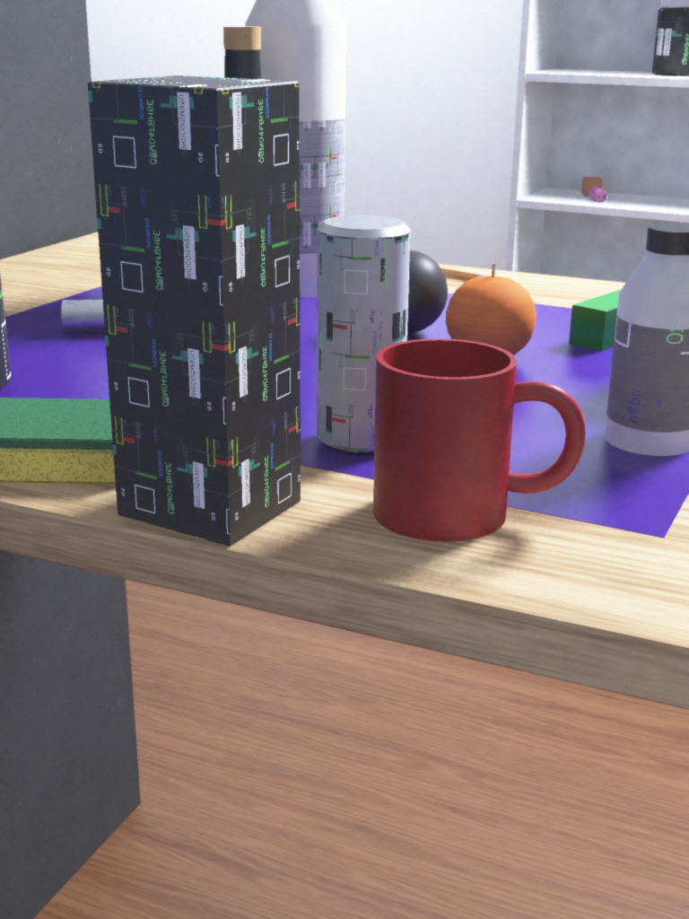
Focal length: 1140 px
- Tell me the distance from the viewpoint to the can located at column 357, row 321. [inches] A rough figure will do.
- 25 in
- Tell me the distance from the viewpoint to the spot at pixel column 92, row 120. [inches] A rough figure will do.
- 20 in
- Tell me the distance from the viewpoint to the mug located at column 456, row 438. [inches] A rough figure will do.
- 22 in
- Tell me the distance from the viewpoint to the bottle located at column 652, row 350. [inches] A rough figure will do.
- 26 in
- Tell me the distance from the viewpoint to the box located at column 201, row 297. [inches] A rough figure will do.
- 20 in
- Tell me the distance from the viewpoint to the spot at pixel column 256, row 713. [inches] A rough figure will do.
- 74 in
